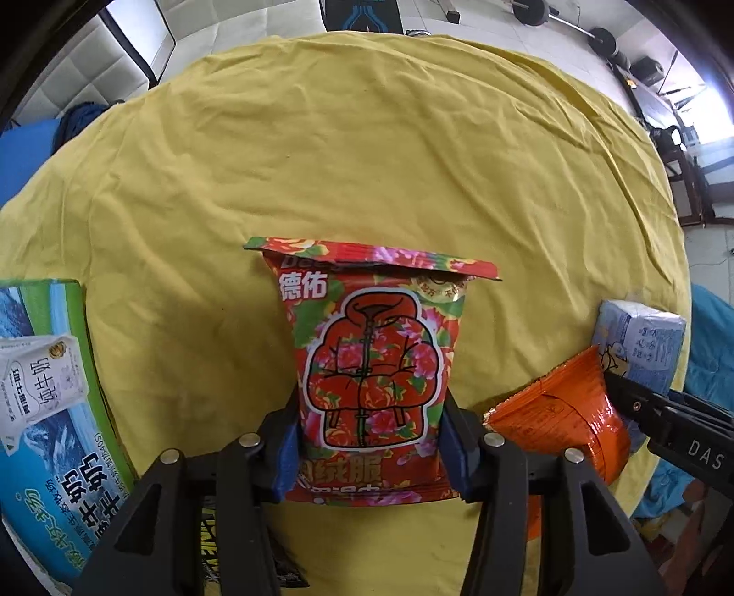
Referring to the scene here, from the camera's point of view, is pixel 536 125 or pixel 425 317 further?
pixel 536 125

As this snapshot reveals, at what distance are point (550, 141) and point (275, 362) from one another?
17.3cm

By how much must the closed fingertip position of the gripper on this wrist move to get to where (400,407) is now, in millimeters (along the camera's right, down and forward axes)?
(10, -5, -47)

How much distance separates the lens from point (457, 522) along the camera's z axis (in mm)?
113

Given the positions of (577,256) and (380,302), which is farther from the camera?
(577,256)

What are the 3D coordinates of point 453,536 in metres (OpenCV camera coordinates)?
(0.047, 0.126, 0.115)

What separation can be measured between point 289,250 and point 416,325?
42 mm

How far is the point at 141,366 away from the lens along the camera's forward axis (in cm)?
9.4

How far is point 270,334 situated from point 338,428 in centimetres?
4.3

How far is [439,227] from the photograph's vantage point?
0.104 metres

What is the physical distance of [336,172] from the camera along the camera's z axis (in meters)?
0.098

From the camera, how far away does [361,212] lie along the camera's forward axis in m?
0.100

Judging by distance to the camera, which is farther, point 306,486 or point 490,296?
point 490,296

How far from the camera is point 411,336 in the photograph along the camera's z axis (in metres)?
0.081

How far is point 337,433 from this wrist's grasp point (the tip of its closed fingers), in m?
0.049

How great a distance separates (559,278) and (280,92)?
0.155 metres

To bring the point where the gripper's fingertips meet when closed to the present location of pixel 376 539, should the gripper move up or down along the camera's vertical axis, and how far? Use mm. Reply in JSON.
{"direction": "down", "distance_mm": 82}

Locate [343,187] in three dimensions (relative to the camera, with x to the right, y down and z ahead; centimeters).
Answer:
(-1.0, -4.6, 9.9)

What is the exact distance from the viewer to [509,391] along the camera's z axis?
0.369 ft

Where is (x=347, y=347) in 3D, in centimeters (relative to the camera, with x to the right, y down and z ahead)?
(-0.6, 1.0, 8.1)

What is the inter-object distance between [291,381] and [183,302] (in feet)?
0.179

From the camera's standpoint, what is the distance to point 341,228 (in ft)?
0.330

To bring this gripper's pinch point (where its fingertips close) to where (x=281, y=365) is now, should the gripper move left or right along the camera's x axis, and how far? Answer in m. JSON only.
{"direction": "left", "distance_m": 0.033}

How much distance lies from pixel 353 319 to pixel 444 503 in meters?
0.107

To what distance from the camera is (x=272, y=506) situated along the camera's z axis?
0.344 feet
